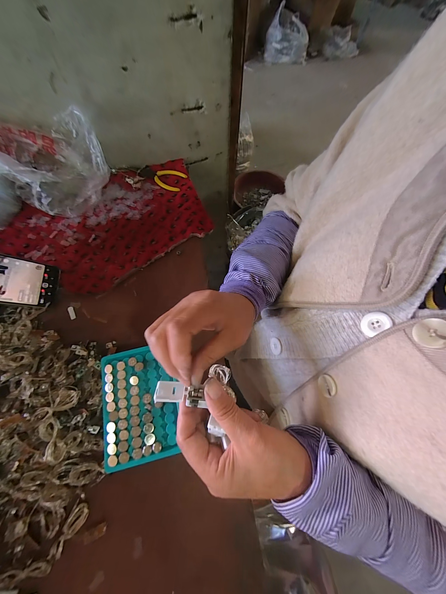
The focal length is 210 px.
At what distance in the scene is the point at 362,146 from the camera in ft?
0.634

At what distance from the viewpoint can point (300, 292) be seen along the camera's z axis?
0.825 ft

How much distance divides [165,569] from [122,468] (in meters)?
0.118

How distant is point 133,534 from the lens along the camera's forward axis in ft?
0.800

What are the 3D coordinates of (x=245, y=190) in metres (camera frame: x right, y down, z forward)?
(0.153, -0.729, 1.411)

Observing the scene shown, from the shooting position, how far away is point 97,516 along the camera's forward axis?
0.817 ft

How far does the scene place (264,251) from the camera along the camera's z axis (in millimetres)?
303

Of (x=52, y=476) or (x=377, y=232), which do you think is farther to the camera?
(x=52, y=476)

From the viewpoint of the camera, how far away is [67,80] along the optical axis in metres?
0.325

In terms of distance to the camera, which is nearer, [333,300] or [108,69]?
[333,300]

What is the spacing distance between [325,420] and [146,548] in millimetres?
254

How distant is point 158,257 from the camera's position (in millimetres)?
375

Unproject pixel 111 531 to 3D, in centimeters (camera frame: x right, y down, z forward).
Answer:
(-13.2, 27.7, 24.4)

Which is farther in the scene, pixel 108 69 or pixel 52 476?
pixel 108 69

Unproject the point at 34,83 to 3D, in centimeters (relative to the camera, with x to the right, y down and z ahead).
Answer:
(-29.1, -33.0, 31.9)

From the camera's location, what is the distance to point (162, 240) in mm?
387

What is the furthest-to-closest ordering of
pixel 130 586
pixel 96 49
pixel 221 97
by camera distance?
pixel 221 97 > pixel 96 49 > pixel 130 586

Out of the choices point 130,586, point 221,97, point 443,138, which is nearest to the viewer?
point 443,138

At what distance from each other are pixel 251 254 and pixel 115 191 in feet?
1.096

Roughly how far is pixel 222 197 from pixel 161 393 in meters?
0.556

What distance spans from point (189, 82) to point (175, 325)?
1.457ft

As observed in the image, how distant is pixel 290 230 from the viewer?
0.324 m

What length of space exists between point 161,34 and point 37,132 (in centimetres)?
26.1
